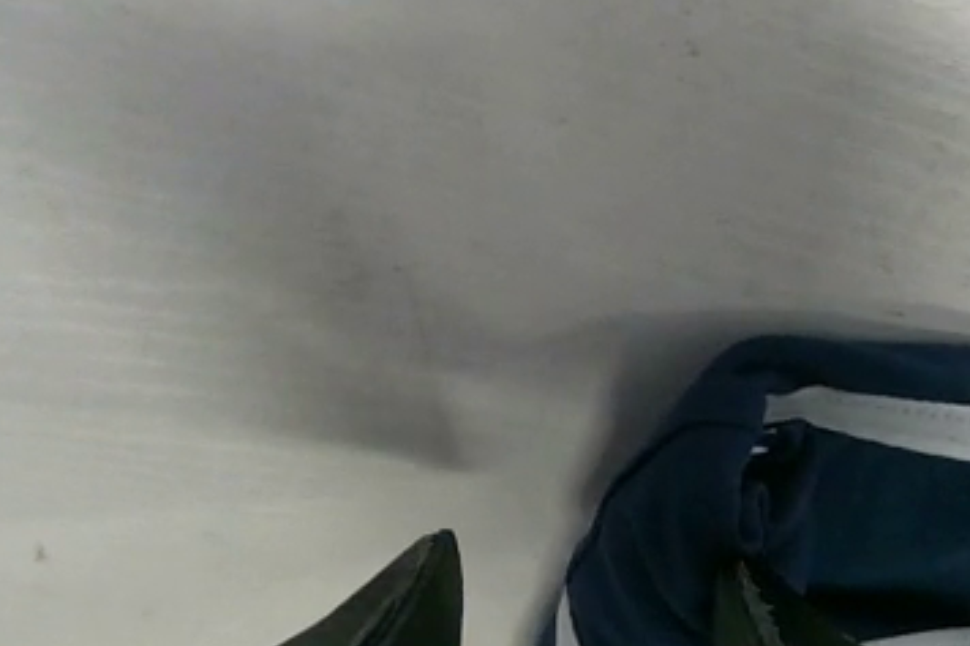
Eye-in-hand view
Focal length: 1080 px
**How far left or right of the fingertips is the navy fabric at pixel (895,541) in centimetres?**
right 4.7

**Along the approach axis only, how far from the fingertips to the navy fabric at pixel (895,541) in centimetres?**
1.4

